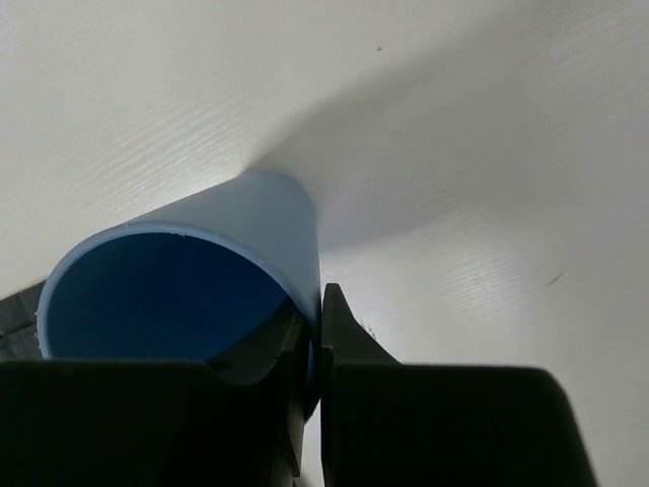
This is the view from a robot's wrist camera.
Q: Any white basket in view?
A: Nope
